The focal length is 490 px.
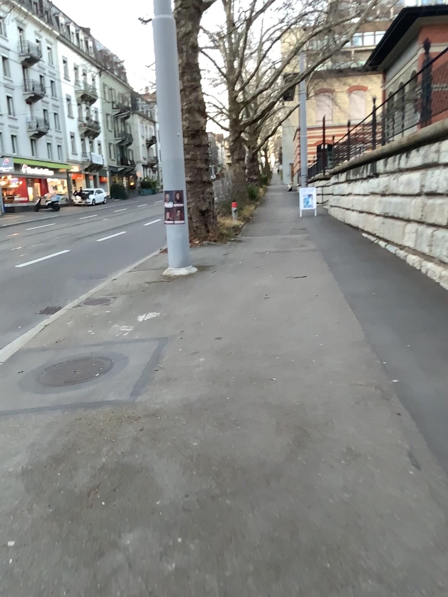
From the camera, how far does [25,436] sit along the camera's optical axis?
3402 millimetres

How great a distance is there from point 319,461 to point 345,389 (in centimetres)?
100

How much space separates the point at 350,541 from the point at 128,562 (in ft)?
3.17

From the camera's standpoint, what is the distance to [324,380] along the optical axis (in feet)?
12.7

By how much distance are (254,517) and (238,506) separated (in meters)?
0.12

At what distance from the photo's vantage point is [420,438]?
2.91m

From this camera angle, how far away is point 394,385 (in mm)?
3664

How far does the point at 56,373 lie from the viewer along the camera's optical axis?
452 centimetres

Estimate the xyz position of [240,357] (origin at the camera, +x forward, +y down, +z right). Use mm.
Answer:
(4488, 590, 158)

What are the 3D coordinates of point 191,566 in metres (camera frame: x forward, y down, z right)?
(2.07, 1.16, -0.13)

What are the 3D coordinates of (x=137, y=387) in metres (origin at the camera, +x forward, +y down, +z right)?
(4.03, 0.78, -0.70)

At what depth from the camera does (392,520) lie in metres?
2.26

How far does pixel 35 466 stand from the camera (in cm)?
299

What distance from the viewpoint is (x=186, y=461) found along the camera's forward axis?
288 cm

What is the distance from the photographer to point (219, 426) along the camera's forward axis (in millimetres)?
3270

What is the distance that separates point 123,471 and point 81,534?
0.52 meters

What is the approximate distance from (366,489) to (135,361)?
2.63m
